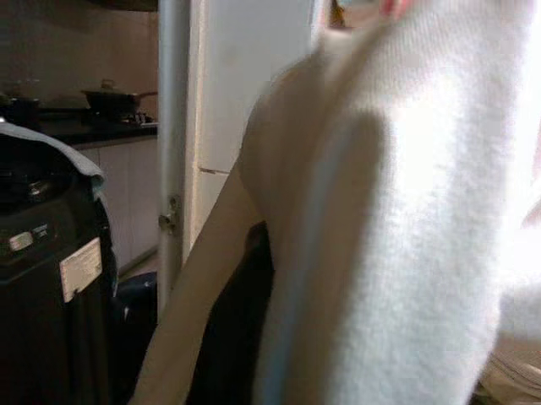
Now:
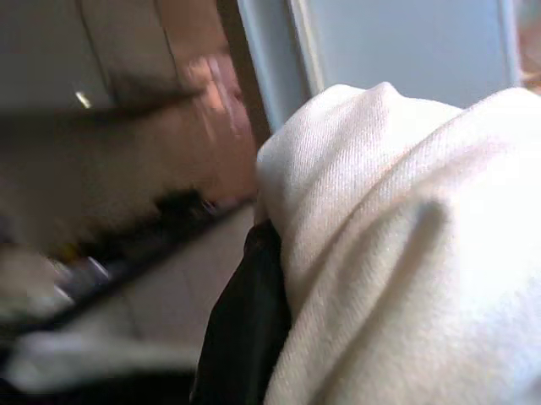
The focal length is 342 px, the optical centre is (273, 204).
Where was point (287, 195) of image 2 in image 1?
moved
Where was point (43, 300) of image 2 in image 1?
out of view
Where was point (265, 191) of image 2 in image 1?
on the gripper
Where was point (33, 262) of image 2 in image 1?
out of view
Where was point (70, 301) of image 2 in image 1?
out of view
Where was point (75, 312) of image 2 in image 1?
out of view
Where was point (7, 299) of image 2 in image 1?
out of view
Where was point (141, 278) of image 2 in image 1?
hidden
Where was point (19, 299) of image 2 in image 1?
out of view
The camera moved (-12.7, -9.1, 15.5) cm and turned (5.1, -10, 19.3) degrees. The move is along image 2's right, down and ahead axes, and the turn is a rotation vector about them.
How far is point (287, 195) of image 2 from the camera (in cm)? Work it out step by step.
Same point in image 1: it moved, so can't triangulate
Estimated depth ~ 7.3 cm
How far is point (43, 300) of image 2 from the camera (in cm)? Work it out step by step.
Same point in image 1: out of view, so can't triangulate
Estimated depth ~ 85.5 cm
